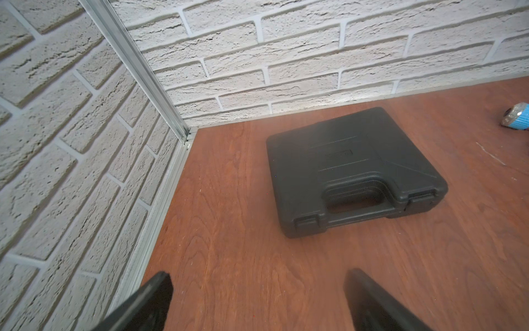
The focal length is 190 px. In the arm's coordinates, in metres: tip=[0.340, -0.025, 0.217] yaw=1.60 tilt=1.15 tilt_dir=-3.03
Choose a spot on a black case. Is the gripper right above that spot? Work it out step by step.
Black case: pixel (351, 171)
Spot straight below the gripper: (291, 308)
Error right in the picture: about 0.116 m
Error up in the picture: about 0.156 m
Picture right, in the arm's axes = (cos(yaw), sin(yaw)) = (cos(1.60), sin(1.60)) = (-0.029, 1.000)
Picture up, in the arm's axes = (-sin(yaw), cos(yaw)) = (-1.000, -0.029)
Move = error right * picture right + error up * picture up = 0.116 * (-0.029, 1.000) + 0.156 * (-1.000, -0.029) = (-0.159, 0.111) m
Target = tip + move = (0.340, -0.025) + (-0.159, 0.111) = (0.181, 0.086) m
Distance to move = sqrt((-0.159)^2 + 0.111^2) = 0.194 m
Lined up (within 0.02 m)? 0.194 >= 0.02, so no
